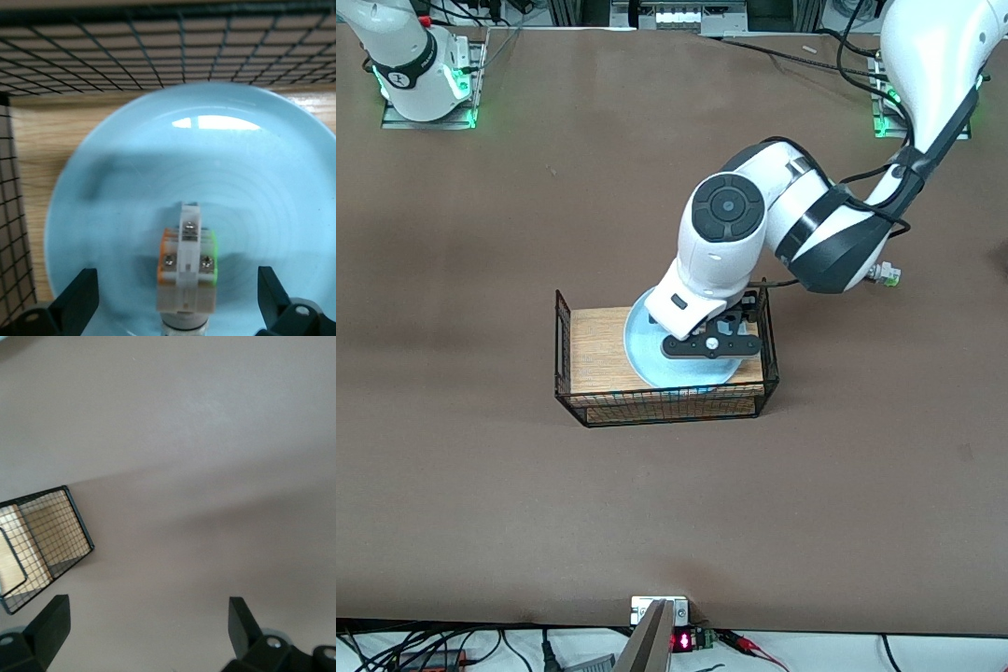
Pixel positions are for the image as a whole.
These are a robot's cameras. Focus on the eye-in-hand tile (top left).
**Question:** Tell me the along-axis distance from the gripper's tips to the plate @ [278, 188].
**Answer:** 0.7 cm

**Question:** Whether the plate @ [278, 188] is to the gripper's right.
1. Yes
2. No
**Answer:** 1

